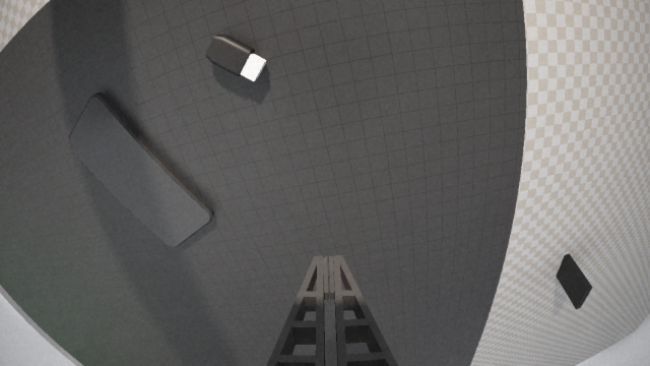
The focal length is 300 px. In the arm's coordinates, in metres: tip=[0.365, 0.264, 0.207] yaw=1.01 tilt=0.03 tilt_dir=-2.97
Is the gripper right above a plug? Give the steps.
Plug: pixel (235, 57)
Going straight down, the gripper lands at: (327, 129)
Gap right in the image ≈ -0.056 m
Gap up in the image ≈ 0.058 m
Image right, in the arm's axes = (cos(yaw), sin(yaw)) = (cos(1.01), sin(1.01)) = (0.532, 0.847)
Image up, in the arm's axes = (-sin(yaw), cos(yaw)) = (-0.847, 0.532)
Move = gap right × image right + gap up × image up = -0.056 × (0.532, 0.847) + 0.058 × (-0.847, 0.532) = (-0.079, -0.017) m
Target = tip + move = (0.365, 0.264) + (-0.079, -0.017) = (0.286, 0.247) m
Length of the move = √((-0.079)² + (-0.017)²) = 0.081 m
Lined up (within 0.02 m)? 0.081 ≥ 0.02, so no
